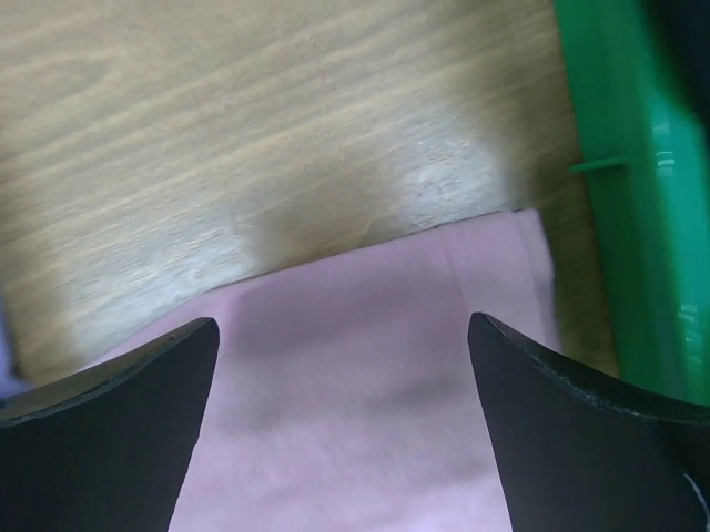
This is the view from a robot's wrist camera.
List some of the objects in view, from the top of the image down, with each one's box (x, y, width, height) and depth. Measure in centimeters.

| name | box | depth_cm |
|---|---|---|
| green plastic bin | [555, 0, 155, 405] | 10.6 |
| pink cloth | [109, 212, 450, 320] | 17.4 |

